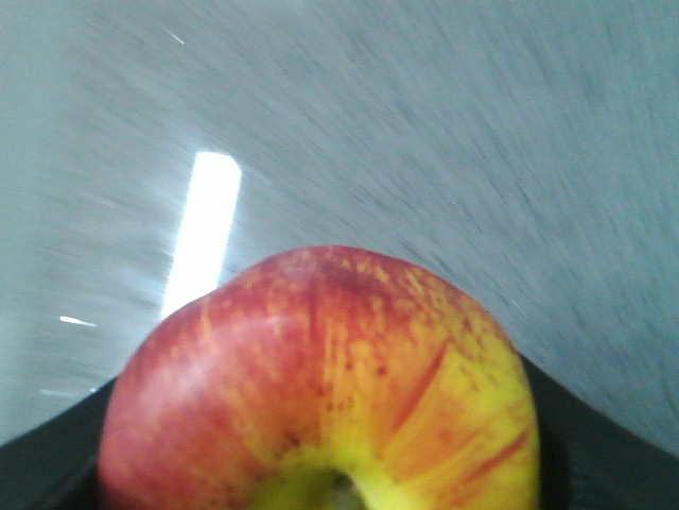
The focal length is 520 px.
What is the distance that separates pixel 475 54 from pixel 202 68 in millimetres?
157

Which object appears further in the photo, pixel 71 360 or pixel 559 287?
pixel 71 360

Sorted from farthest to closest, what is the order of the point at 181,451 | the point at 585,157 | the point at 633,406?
the point at 585,157
the point at 633,406
the point at 181,451

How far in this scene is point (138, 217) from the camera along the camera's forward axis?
300 millimetres

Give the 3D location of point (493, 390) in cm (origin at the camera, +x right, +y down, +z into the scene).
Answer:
(2.1, 2.1, 7.2)

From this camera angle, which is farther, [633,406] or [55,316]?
[55,316]

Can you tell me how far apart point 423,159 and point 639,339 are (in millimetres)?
130

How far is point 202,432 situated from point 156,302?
236 mm

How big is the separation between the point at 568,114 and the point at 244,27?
7.36 inches

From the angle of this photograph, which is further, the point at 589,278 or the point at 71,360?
the point at 71,360

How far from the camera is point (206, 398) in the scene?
2.64 inches

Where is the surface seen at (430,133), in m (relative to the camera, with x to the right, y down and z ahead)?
(0.048, -0.055, 0.275)

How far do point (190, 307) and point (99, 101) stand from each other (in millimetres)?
284

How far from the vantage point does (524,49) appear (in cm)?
27.3

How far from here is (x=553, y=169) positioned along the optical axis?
0.259m

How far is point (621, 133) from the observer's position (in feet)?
0.839

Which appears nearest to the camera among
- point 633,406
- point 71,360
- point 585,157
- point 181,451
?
point 181,451

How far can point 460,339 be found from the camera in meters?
0.074

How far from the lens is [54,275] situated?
0.302 metres

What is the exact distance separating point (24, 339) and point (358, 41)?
0.250 metres

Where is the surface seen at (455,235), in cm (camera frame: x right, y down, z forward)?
(5.8, -0.2, 26.2)

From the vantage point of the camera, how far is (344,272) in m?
0.079

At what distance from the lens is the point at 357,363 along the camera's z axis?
0.068 m
